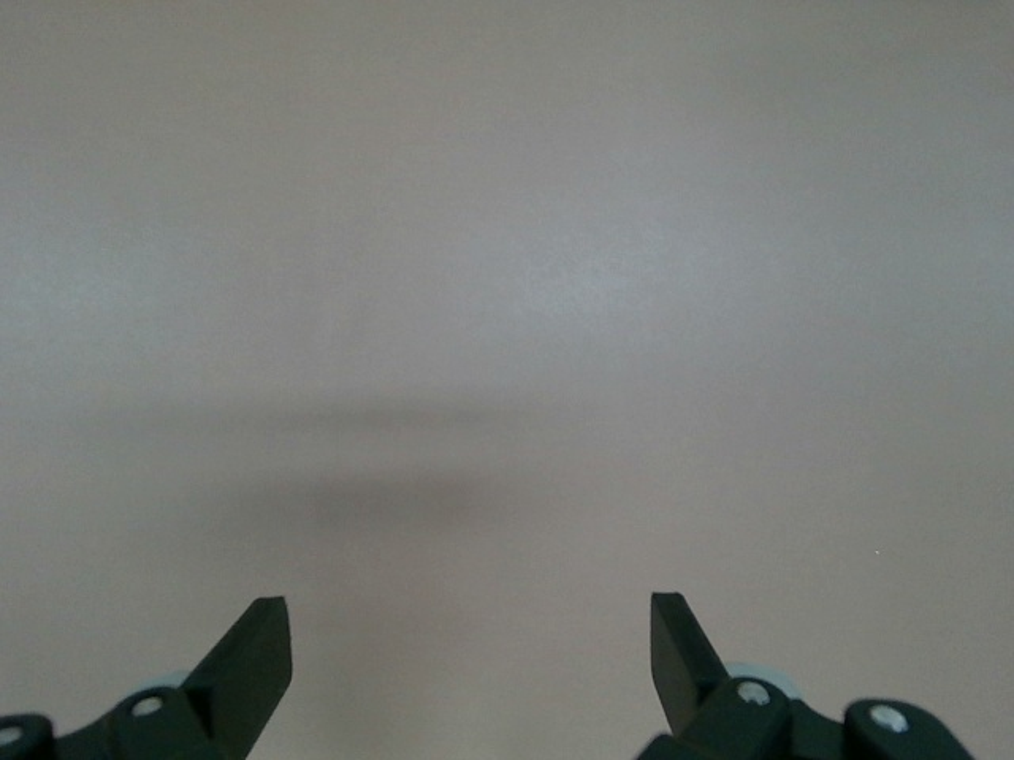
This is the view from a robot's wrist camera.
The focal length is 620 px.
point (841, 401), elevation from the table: 0.000 m
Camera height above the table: 0.595 m
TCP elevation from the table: 0.439 m
